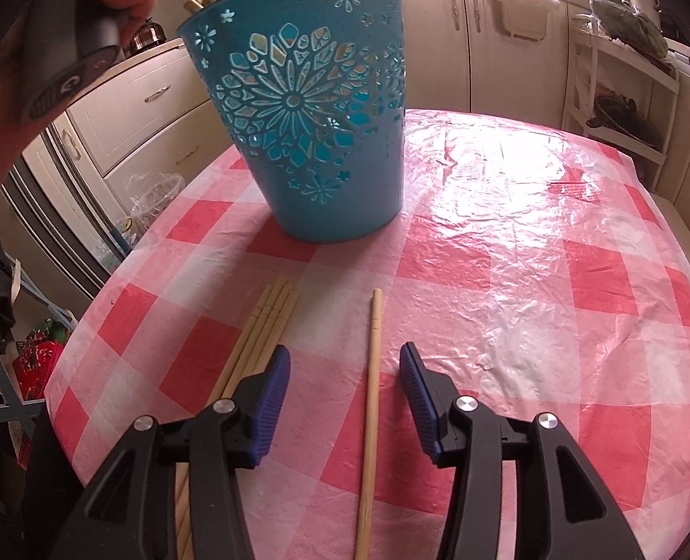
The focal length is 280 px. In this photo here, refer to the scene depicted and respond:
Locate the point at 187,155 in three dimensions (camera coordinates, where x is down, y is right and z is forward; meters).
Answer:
(-0.559, -0.707, 1.029)

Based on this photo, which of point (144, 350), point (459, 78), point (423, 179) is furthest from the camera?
point (459, 78)

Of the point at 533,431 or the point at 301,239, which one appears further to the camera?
the point at 301,239

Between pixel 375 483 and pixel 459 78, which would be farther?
pixel 459 78

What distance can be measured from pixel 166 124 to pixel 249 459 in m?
1.301

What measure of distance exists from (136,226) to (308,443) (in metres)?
0.919

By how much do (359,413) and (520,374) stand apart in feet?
0.254

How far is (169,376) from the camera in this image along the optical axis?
0.458ft

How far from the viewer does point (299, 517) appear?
0.085 metres

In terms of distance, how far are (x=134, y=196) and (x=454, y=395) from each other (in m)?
1.119

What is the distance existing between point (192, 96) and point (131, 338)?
50.67 inches

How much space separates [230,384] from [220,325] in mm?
42

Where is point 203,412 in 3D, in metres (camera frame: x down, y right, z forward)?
(0.041, -0.043, 0.072)

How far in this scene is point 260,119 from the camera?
0.115 m

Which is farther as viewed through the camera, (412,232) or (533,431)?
(412,232)

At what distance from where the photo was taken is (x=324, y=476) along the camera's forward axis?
0.098 m

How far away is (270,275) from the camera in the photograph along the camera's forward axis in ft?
0.583

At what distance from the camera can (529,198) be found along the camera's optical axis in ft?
0.594

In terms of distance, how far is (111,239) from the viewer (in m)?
0.532

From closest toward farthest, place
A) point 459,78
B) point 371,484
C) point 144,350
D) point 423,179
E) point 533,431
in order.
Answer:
1. point 533,431
2. point 371,484
3. point 144,350
4. point 423,179
5. point 459,78

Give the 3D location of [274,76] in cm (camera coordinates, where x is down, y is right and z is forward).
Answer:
(-8.7, -3.0, 9.4)

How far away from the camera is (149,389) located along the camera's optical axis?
0.135 metres

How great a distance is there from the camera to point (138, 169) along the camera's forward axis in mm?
821
